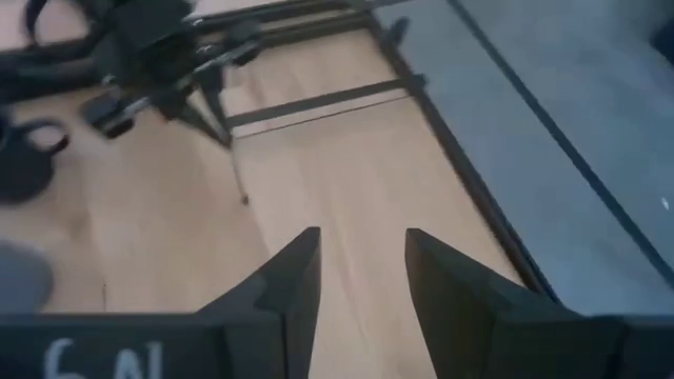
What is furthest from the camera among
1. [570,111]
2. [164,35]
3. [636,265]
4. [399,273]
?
[570,111]

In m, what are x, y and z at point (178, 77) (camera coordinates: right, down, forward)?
(-0.147, -0.106, 0.318)

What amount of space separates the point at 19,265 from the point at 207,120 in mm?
226

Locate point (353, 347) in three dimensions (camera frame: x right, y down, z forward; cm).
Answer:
(2.0, 18.2, 39.6)

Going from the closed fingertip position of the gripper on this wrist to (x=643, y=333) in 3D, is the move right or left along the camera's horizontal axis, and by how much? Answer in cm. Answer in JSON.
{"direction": "right", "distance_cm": 2.2}

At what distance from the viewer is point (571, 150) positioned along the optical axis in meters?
1.678

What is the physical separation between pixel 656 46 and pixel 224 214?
288.7cm

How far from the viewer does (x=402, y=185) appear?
49.3cm

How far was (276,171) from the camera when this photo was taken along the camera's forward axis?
47.1 cm

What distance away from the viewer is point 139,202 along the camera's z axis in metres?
0.425

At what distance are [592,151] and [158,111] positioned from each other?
1996mm

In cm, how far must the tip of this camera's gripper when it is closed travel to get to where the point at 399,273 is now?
35.0

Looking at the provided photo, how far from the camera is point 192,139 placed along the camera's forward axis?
0.470m

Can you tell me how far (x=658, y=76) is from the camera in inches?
79.45

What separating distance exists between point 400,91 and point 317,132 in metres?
0.160

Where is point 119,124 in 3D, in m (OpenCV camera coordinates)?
(-0.205, -0.062, 0.322)

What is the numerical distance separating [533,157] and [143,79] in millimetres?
1717

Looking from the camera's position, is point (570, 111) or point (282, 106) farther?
point (570, 111)

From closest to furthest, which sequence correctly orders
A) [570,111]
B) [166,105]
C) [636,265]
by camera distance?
1. [166,105]
2. [636,265]
3. [570,111]

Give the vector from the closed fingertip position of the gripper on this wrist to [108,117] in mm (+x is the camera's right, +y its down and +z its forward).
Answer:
(-211, -83, 191)

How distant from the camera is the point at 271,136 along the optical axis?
0.491 m

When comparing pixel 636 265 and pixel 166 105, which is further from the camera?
pixel 636 265

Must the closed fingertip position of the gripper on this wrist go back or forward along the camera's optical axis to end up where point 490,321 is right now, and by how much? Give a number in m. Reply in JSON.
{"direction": "back", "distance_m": 0.048}

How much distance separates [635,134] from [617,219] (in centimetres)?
57.3

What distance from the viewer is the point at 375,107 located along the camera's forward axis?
0.538 meters

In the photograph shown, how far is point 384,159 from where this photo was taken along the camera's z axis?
50.6 centimetres
